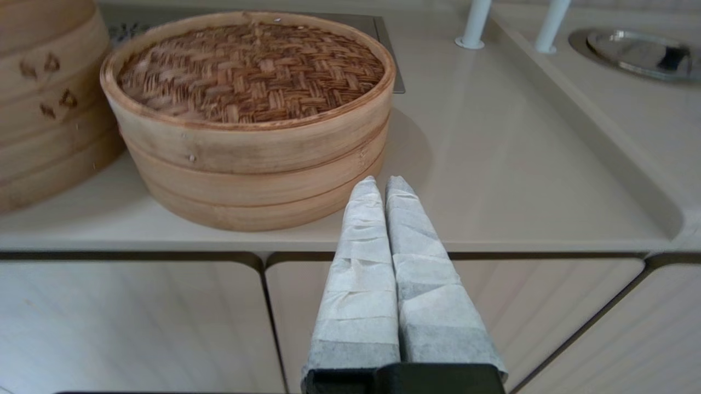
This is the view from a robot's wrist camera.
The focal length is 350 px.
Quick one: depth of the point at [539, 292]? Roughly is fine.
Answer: 385 millimeters
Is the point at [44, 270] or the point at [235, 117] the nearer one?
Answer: the point at [235, 117]
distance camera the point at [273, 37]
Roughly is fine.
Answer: 373 millimeters
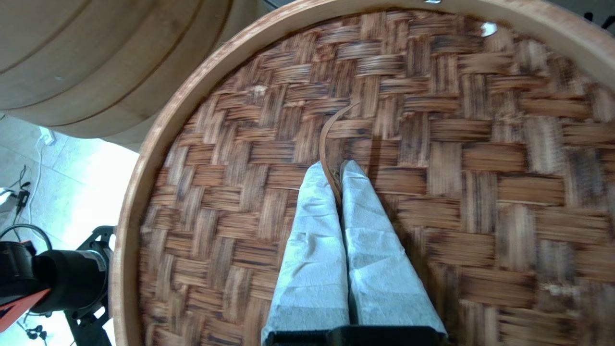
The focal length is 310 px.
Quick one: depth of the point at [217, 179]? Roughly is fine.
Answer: 179 millimeters
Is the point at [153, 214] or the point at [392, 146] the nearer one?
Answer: the point at [392, 146]
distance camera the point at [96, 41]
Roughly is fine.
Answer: 213 millimeters
